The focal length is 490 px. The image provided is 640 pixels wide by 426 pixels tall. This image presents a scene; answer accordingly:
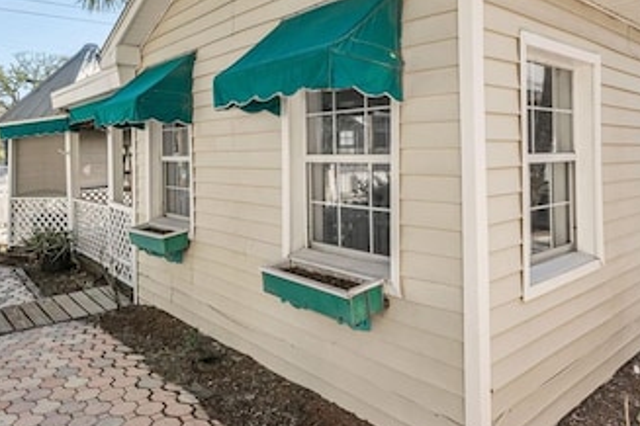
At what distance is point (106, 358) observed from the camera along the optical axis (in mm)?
5171

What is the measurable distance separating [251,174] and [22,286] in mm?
5571

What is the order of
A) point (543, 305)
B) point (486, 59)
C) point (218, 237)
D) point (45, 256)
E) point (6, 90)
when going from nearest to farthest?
point (486, 59) → point (543, 305) → point (218, 237) → point (45, 256) → point (6, 90)

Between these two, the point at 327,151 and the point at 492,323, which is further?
the point at 327,151

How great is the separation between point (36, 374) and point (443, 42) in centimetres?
464

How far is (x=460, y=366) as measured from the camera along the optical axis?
3046 millimetres

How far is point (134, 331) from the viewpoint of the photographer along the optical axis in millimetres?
5886

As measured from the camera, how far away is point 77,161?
1016 centimetres

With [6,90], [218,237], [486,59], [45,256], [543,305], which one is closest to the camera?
[486,59]

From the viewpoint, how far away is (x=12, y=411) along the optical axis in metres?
4.14

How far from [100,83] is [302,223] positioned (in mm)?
4382

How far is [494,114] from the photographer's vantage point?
116 inches

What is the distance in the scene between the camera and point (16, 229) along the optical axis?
10885 millimetres

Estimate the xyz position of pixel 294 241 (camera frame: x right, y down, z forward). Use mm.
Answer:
(-215, 203, 4201)

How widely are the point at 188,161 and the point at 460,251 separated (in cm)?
364

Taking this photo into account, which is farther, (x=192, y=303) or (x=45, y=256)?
(x=45, y=256)

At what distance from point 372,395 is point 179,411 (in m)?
1.58

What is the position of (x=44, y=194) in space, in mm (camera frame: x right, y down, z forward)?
(-6565, -530, 11775)

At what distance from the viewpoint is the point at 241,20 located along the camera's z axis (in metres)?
4.54

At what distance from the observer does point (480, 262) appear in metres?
2.88

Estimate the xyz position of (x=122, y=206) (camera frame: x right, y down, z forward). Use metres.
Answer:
(-2.92, -0.16, 7.33)

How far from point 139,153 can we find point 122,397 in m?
3.25

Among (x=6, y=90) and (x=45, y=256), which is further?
(x=6, y=90)
